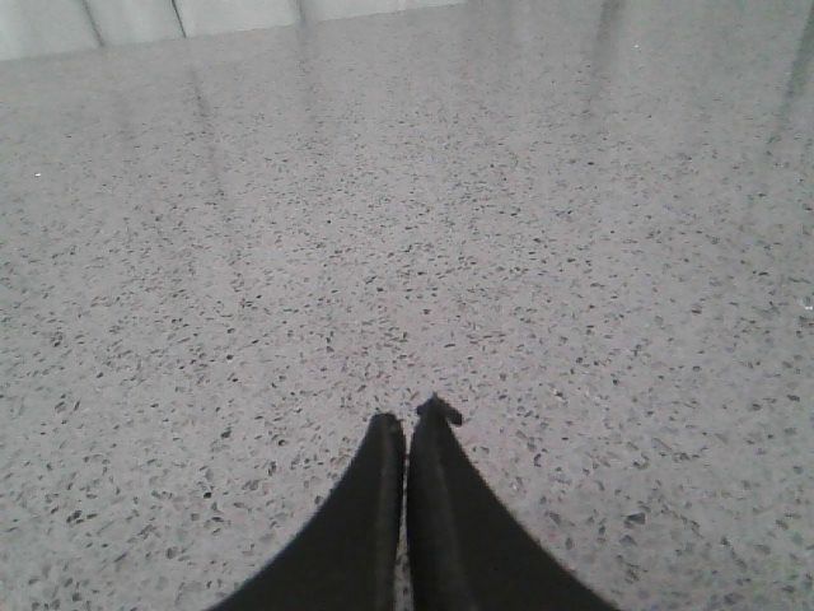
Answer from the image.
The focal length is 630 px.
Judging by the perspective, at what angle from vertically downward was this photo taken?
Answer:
52 deg.
